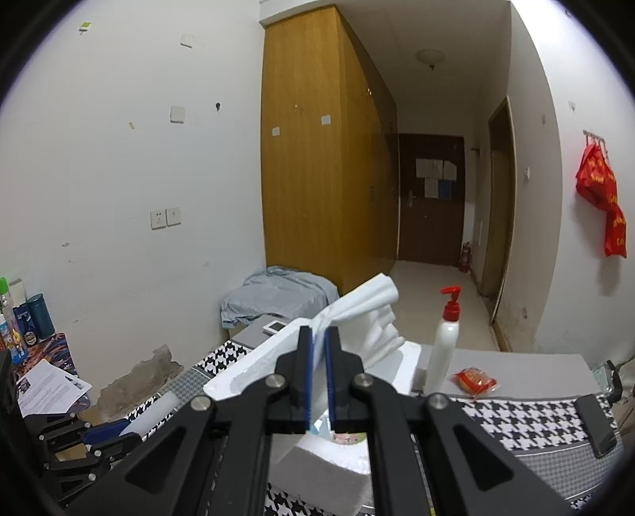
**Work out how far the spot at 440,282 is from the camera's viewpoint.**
Roughly 2.7 metres.

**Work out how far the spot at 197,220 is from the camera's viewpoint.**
Roughly 1.1 metres.

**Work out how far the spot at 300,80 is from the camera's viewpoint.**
Roughly 1.2 metres.

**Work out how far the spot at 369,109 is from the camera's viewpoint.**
Roughly 1.6 metres.

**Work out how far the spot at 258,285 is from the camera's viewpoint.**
Roughly 1.4 metres.

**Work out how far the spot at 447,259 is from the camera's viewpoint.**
Roughly 3.3 metres.

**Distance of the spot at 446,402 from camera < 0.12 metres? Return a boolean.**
True

